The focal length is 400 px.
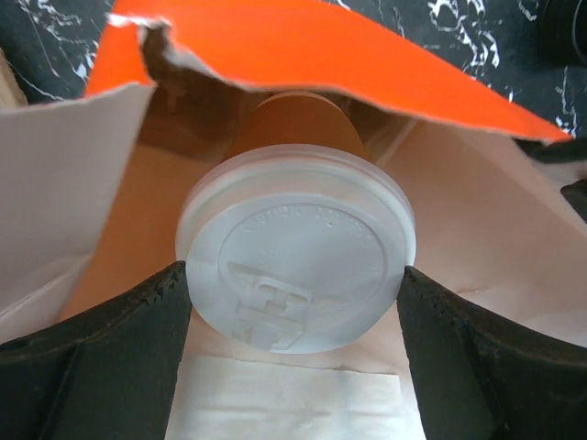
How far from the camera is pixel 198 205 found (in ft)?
0.408

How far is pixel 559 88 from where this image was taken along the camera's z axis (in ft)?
1.371

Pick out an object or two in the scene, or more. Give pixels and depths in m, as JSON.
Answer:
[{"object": "takeout coffee", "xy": [295, 258], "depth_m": 0.130}]

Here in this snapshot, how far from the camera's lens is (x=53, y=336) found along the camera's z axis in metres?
0.080

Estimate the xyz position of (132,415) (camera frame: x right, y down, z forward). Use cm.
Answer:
(-3.8, 4.6, 9.3)

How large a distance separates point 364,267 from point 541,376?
0.075 meters

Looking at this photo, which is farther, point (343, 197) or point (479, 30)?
point (479, 30)

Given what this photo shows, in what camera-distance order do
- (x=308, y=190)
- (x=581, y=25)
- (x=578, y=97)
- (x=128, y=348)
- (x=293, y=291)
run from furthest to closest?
(x=578, y=97)
(x=581, y=25)
(x=293, y=291)
(x=308, y=190)
(x=128, y=348)

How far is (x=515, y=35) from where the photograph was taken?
0.390 metres

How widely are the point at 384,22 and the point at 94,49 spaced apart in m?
0.249

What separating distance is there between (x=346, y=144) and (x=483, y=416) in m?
0.105

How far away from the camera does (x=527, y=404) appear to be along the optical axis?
0.203 feet

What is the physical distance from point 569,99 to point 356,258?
431mm

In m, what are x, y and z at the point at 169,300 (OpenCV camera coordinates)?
(-0.037, 0.024, 0.118)

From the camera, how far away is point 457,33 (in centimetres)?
37.7

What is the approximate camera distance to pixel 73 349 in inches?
2.78

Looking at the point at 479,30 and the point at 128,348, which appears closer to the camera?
the point at 128,348

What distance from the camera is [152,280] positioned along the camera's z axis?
120 mm
